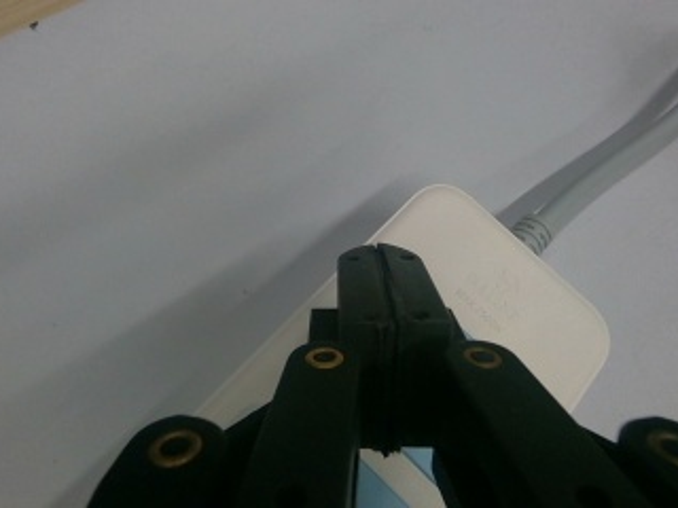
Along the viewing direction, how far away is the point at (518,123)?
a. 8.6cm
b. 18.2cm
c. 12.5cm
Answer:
b. 18.2cm
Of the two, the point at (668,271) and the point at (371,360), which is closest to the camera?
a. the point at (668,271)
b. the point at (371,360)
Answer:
b. the point at (371,360)
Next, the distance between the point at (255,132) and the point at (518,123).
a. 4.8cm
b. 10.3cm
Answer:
b. 10.3cm
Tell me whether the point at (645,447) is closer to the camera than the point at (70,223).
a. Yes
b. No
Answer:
a. Yes
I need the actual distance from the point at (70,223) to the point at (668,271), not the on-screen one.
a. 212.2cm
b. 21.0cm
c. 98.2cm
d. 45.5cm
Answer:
b. 21.0cm
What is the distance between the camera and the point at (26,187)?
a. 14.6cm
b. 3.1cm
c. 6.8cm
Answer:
a. 14.6cm
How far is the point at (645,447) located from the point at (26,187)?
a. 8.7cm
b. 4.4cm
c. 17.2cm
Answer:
c. 17.2cm
